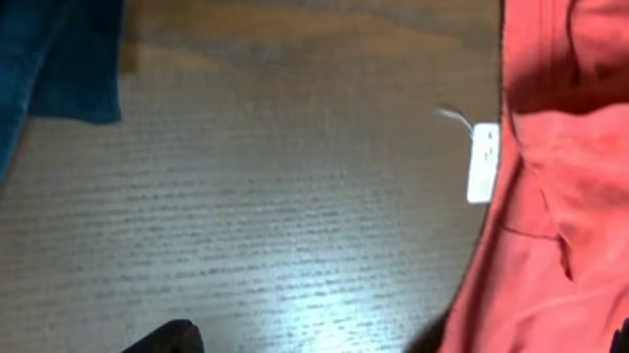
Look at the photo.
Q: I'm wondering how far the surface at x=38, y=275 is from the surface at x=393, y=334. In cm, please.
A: 13.3 centimetres
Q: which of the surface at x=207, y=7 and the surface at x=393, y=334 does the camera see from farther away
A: The surface at x=393, y=334 is farther.
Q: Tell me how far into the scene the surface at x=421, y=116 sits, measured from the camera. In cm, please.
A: 21.6 centimetres, roughly.
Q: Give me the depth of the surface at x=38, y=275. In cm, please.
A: That's 21.7 centimetres.
